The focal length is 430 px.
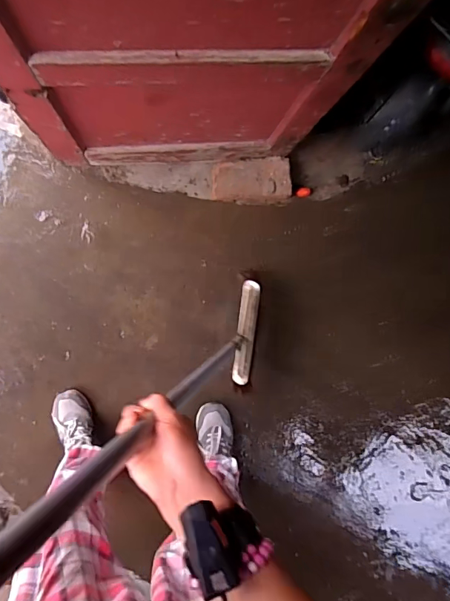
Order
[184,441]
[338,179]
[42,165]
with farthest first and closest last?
1. [338,179]
2. [42,165]
3. [184,441]

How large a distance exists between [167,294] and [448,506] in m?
1.132

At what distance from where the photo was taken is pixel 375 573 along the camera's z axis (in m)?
1.405

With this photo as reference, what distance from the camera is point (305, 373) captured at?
1.364m

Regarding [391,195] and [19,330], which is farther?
[391,195]

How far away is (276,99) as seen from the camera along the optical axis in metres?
0.895

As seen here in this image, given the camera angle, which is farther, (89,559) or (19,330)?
(19,330)

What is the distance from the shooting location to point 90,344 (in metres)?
1.246

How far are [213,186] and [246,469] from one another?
0.859 m

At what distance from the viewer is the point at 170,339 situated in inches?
50.29

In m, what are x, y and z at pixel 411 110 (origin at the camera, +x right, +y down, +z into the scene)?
(0.414, -0.422, 0.947)

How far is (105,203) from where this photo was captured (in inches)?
48.83

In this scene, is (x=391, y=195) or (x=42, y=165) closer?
(x=42, y=165)

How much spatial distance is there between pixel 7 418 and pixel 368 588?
4.015 ft

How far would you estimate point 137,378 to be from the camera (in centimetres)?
126.5

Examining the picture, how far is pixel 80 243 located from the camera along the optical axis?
4.027 ft

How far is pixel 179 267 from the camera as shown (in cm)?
126.7

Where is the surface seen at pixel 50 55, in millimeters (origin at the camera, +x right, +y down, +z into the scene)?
(-281, -393, 662)

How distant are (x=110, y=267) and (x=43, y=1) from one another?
2.476 feet

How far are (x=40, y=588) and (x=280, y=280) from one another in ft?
3.131

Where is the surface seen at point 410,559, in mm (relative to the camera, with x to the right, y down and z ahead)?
(591, 826, 1425)

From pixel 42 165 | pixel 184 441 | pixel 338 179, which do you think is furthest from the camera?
pixel 338 179

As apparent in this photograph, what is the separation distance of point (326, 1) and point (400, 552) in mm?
1534
